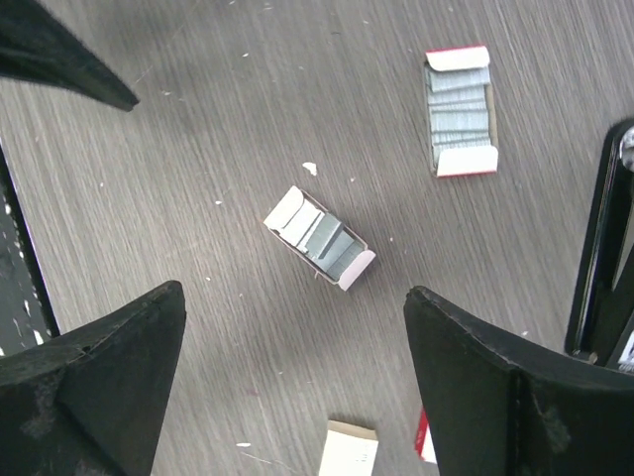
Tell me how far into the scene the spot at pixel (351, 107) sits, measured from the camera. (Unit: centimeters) 27.1
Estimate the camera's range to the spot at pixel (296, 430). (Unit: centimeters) 27.5
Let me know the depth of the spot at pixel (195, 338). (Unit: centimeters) 27.4
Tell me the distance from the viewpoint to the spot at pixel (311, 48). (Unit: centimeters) 27.0
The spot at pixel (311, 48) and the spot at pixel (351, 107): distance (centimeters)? 4.5
